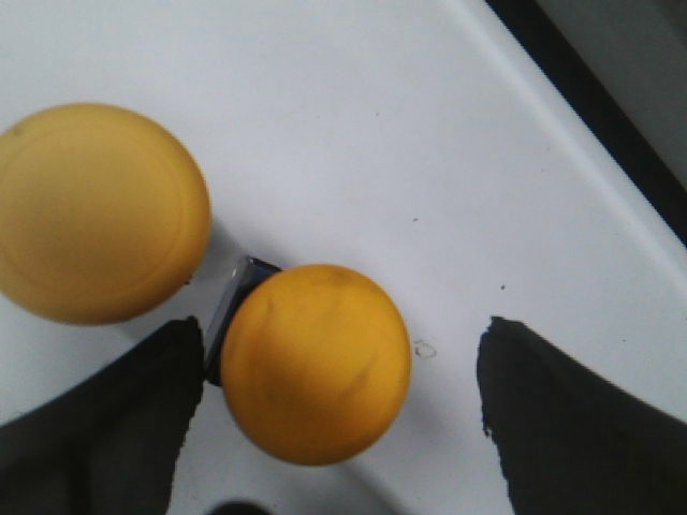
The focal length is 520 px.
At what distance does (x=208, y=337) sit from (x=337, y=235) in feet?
0.180

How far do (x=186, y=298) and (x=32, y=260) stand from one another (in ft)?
0.264

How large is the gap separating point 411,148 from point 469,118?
1.12 inches

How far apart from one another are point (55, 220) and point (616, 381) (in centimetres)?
21.6

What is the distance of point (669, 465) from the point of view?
63 mm

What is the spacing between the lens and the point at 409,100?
197 mm

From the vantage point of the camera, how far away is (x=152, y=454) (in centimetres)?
9.3

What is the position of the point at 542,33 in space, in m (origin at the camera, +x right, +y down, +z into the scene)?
(0.081, -0.082, 0.218)

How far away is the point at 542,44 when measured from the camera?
21.9 centimetres

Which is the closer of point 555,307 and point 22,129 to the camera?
point 22,129

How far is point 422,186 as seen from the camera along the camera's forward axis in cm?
19.6

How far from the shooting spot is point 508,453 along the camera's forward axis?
104 mm

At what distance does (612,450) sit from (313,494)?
0.127m

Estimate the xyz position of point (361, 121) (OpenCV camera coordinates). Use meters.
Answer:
(0.006, -0.040, 0.190)

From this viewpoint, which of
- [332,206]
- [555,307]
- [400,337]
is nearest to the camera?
[400,337]

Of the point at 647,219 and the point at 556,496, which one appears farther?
the point at 647,219

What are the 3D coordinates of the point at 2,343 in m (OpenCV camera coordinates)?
(-0.097, 0.031, 0.150)

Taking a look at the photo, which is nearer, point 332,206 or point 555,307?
point 332,206

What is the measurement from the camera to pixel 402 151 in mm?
195

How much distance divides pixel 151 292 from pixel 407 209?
0.117 metres

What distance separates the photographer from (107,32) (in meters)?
0.165

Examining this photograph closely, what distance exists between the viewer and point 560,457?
85 mm

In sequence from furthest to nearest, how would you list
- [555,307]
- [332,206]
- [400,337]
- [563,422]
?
[555,307], [332,206], [400,337], [563,422]
